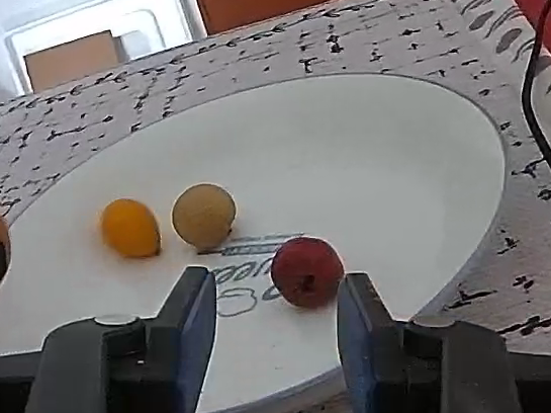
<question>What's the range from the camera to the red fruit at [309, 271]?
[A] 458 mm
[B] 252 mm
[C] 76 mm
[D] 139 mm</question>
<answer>[B]</answer>
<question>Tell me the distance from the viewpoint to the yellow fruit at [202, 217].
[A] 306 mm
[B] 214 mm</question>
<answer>[A]</answer>
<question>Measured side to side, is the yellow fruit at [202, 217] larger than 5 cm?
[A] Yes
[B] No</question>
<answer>[B]</answer>
